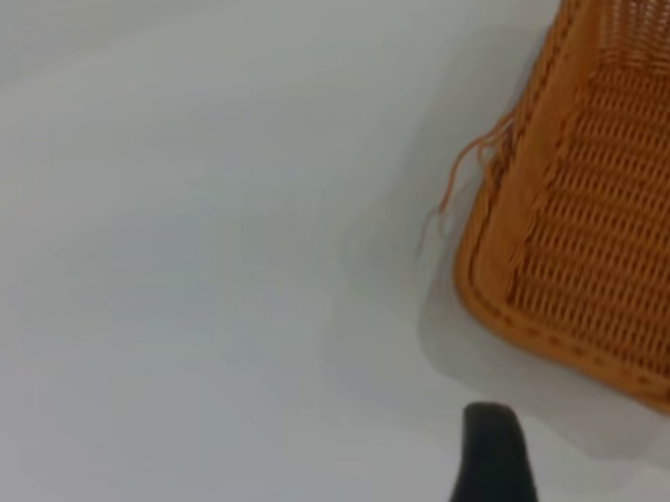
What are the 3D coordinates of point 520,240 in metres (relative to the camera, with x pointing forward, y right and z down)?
(0.520, 0.117, -0.007)

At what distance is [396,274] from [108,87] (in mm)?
243

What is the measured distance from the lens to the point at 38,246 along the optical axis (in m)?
0.540

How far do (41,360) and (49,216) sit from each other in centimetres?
9.8

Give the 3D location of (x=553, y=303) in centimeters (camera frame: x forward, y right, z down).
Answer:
(50.2, 13.3, 3.2)

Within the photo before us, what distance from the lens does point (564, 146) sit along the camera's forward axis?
55.1 cm

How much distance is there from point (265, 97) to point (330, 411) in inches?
9.15

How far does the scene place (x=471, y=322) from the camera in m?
0.517

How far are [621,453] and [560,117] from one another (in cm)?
21.4

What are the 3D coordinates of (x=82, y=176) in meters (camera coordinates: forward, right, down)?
(0.564, -0.165, -0.049)

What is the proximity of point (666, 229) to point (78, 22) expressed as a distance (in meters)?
0.433

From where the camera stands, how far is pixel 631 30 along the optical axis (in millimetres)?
557

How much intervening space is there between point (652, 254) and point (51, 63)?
42.8 centimetres

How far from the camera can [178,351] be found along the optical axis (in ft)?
1.667

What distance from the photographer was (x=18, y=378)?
19.72 inches

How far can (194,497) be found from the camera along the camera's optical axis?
1.536 feet

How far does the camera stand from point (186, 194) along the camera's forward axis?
55.8 centimetres

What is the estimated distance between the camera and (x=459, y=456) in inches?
18.83
